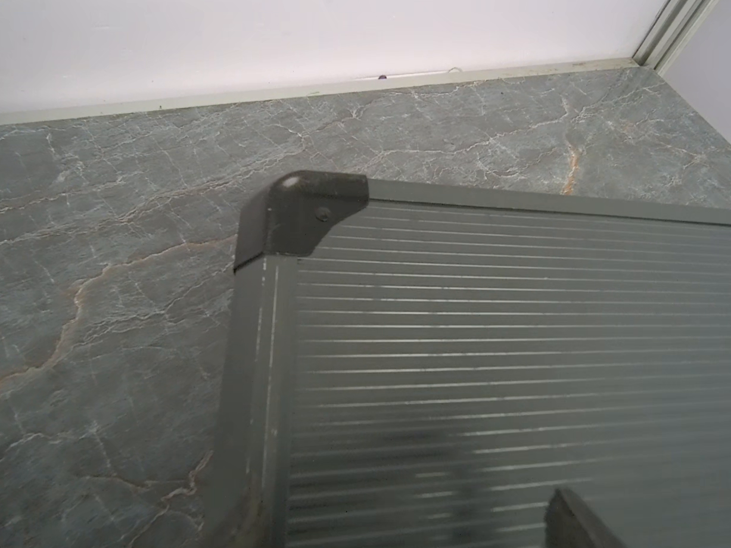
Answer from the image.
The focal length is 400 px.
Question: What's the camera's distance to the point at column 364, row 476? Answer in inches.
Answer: 4.1 inches.

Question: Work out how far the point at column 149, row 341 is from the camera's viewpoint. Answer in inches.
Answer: 8.9 inches.

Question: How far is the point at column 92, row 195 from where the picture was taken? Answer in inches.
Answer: 10.7 inches.

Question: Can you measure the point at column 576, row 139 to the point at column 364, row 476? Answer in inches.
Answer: 15.4 inches.

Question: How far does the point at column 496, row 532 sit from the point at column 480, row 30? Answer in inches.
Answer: 17.5 inches.

